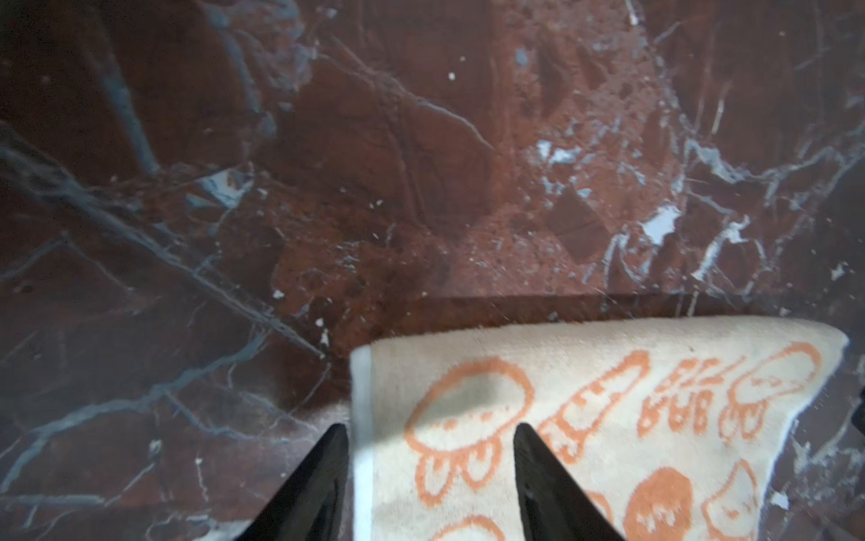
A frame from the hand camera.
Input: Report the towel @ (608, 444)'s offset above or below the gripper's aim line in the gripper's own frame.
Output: 1.8 in down
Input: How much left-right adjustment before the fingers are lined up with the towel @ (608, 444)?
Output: 3.4 in right
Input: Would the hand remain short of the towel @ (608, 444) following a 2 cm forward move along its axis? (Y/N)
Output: Y
